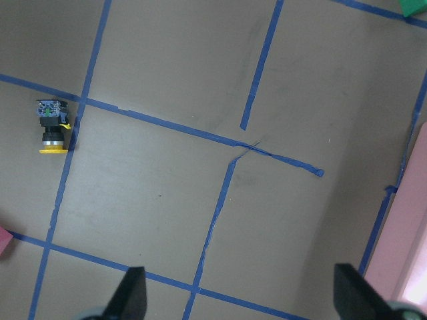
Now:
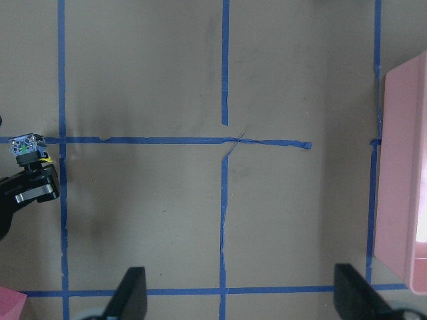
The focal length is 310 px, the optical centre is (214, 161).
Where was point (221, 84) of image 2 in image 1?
[250, 87]
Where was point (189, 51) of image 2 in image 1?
[227, 46]
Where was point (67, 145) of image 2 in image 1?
[86, 106]
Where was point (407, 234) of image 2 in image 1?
[393, 292]
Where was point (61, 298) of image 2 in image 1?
[42, 248]
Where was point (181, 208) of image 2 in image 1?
[177, 198]
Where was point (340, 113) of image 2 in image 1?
[363, 150]
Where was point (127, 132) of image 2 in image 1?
[145, 109]
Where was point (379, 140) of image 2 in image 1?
[395, 188]
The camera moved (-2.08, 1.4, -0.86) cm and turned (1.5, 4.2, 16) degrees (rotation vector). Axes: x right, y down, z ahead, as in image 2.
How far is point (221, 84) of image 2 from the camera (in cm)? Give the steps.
In image 1: (250, 87)
Lens distortion: small
Without the rotation = (250, 87) rotated by (-1.5, -4.2, -16) degrees = (207, 92)
Parallax in x = 207 - 221 = -14 px
Pixels from centre = 207 - 214 = -7 px
Depth = (focal length · move right - pixels from centre · move ahead) / parallax = (310 · (-2.08) - (-7) · (-0.86)) / (-14) = (-644.8 - 6.02) / (-14) = -650.82 / (-14) = 46.5 cm
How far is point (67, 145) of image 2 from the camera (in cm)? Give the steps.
In image 1: (86, 106)
Lens distortion: small
Without the rotation = (86, 106) rotated by (-1.5, -4.2, -16) degrees = (50, 154)
Parallax in x = 50 - 67 = -17 px
Pixels from centre = 50 - 214 = -164 px
Depth = (focal length · move right - pixels from centre · move ahead) / parallax = (310 · (-2.08) - (-164) · (-0.86)) / (-17) = (-644.8 - 141.04) / (-17) = -785.84 / (-17) = 46.2 cm
